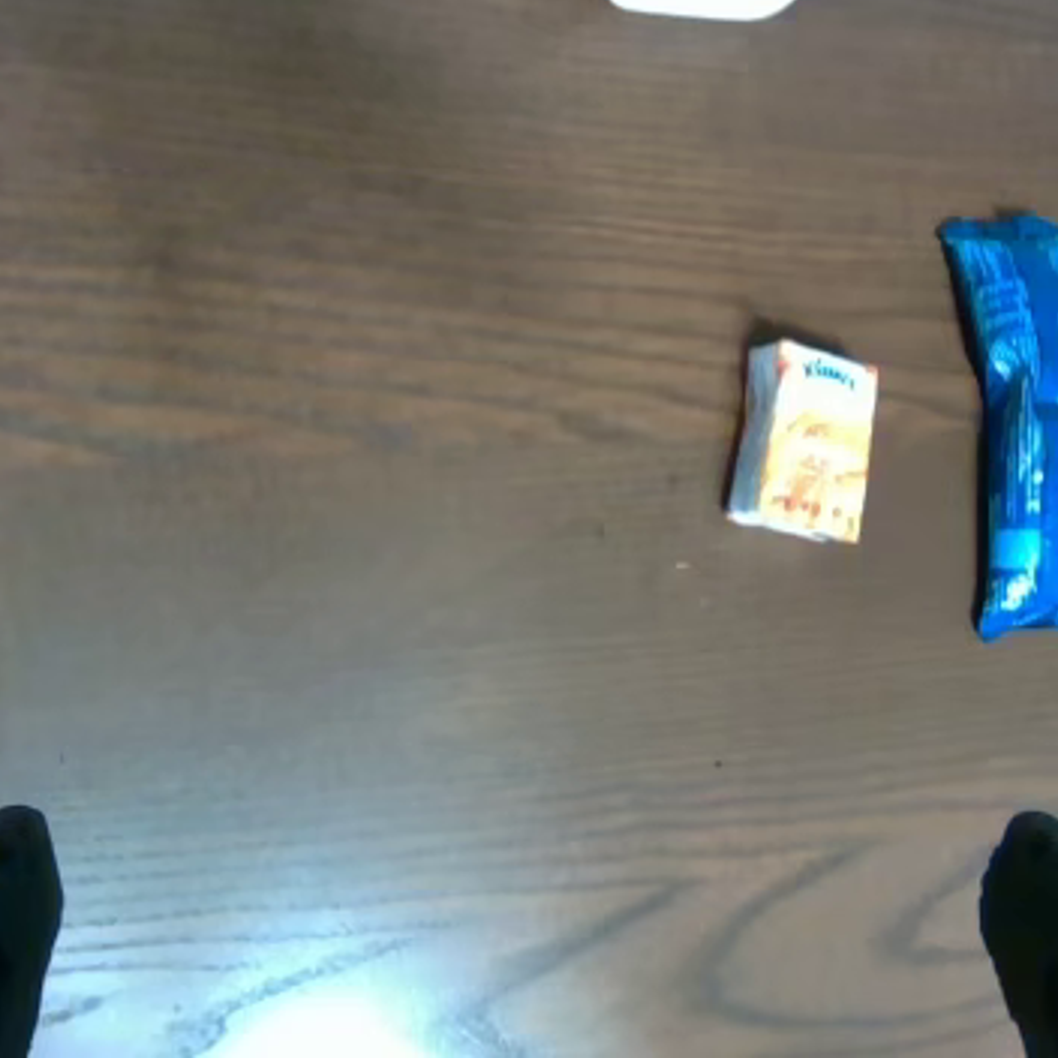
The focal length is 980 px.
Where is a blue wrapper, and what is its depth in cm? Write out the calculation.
Position in the image: (1011, 262)
Edge pixels: (1004, 219), (1042, 626)
Size in pixels = √((1042 - 1004)² + (626 - 219)²) = 409 px
Physical size ≈ 18.9 cm
Distance from the camera = focal length × physical size / size in pixels = 980 × 18.9 / 409 = 45.3 cm
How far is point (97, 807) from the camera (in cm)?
32.6
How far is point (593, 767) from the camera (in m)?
0.384
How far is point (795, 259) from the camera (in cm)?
43.3
